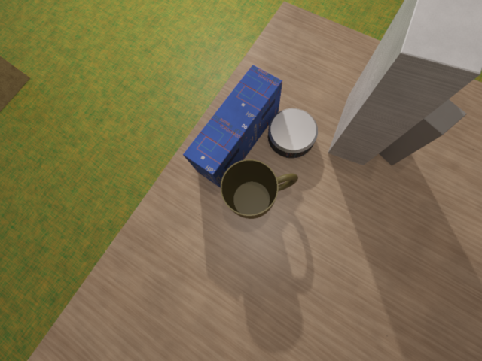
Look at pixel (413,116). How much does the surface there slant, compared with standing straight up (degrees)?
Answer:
0
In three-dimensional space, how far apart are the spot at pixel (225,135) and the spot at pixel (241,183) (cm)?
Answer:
10
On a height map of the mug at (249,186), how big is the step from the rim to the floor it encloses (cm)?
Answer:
10
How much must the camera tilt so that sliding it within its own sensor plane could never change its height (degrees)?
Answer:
15
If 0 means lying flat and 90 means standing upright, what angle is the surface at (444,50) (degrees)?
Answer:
0
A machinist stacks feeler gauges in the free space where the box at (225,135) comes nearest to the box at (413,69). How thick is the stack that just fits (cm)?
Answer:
11
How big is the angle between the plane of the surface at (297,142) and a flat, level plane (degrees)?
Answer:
0
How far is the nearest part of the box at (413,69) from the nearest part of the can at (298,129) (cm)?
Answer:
3
